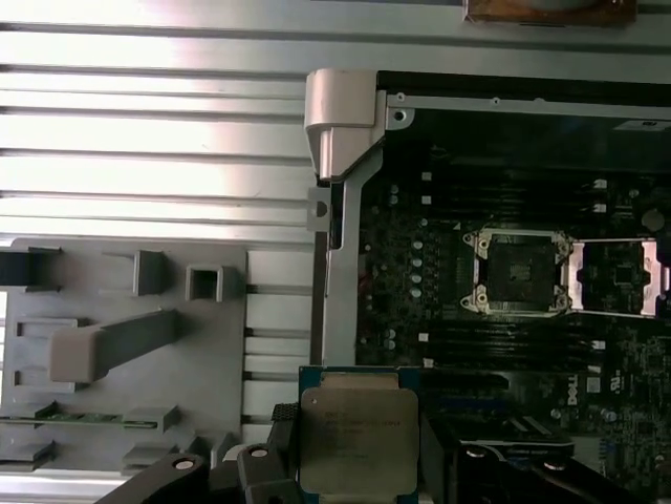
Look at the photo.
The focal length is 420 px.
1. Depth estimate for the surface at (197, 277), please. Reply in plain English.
Approximately 34.7 cm.
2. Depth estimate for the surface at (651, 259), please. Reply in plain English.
Approximately 31.2 cm.
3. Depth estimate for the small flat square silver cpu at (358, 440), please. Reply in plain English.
Approximately 14.9 cm.
